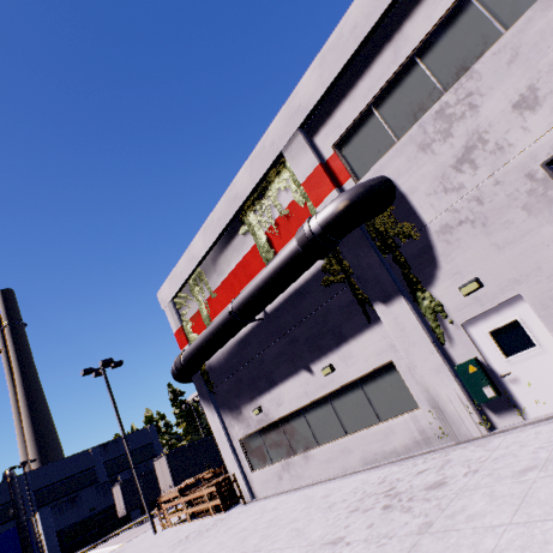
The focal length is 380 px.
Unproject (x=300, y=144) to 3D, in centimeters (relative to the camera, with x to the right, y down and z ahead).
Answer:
(74, -416, 1239)

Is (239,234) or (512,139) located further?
(239,234)

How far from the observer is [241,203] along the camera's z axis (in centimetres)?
1464

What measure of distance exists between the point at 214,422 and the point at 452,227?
13.5m

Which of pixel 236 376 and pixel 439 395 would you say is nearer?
pixel 439 395

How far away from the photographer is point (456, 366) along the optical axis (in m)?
9.53

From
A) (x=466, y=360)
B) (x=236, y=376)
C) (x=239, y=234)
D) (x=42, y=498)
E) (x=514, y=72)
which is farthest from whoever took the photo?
(x=42, y=498)

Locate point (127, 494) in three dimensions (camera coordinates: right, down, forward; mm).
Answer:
(-13875, 20384, 34488)

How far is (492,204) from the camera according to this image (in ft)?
29.1

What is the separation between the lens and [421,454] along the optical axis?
10348 mm

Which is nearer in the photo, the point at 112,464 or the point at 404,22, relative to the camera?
the point at 404,22

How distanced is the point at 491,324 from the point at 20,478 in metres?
53.0

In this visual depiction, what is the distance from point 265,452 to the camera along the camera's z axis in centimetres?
1564

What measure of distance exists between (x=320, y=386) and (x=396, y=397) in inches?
107

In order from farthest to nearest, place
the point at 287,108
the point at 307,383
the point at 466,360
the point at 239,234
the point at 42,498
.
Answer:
1. the point at 42,498
2. the point at 239,234
3. the point at 307,383
4. the point at 287,108
5. the point at 466,360

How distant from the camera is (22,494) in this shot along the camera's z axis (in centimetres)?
4195

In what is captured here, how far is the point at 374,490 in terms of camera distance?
866cm

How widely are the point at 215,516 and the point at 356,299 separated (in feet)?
38.6

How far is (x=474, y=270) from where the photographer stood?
30.3 feet

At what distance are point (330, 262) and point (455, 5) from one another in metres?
6.89

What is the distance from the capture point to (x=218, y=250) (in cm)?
1639

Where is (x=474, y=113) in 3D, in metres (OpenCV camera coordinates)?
(4.45, -3.66, 8.98)

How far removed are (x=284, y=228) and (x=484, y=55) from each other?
7111 millimetres
